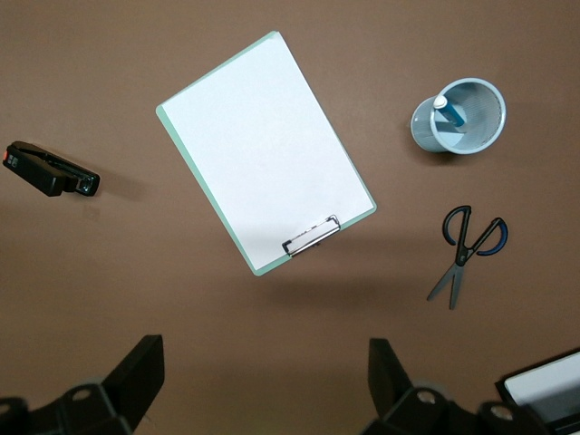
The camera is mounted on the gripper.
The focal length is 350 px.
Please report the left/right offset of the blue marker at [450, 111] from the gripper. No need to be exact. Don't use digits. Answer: Twenty-one centimetres right.
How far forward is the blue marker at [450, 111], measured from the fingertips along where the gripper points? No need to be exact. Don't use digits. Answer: Twenty-eight centimetres.
